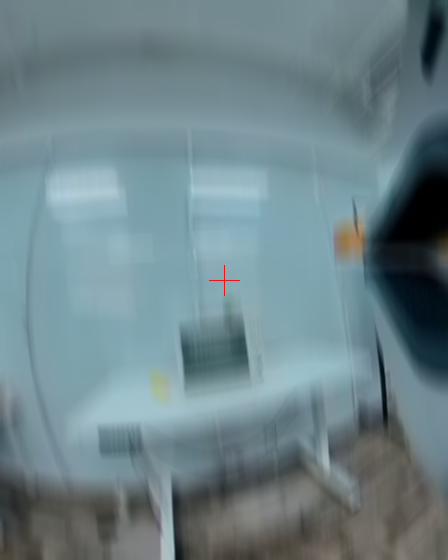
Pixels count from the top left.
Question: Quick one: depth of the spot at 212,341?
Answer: about 1.23m

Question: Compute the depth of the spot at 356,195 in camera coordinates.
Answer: about 1.69m

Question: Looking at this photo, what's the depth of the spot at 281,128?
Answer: about 1.61m

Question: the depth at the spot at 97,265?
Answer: about 1.22m

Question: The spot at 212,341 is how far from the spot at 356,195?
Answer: about 1.92m

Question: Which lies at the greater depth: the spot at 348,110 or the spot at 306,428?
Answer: the spot at 348,110

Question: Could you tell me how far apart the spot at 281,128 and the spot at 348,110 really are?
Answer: about 1.43m

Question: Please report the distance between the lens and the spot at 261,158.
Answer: about 1.54m

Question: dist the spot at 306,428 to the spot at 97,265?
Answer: about 1.80m

